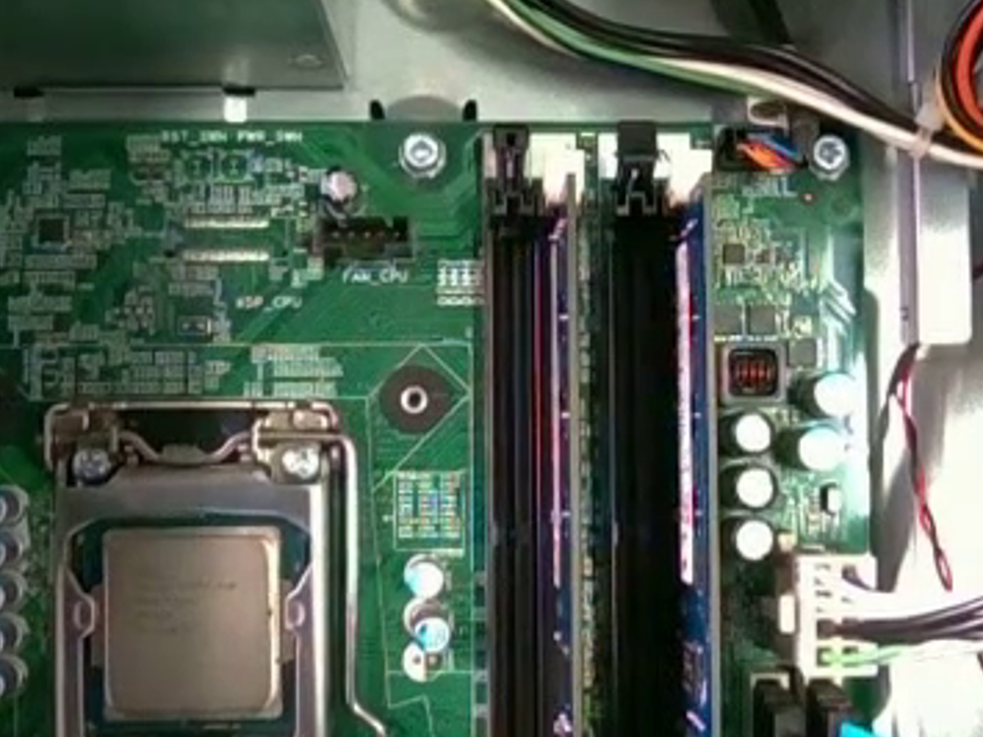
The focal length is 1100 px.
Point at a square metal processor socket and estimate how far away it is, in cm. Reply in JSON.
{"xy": [192, 594], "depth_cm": 18.5}
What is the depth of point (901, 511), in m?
0.20
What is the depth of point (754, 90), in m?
0.19
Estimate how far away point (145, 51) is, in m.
0.18
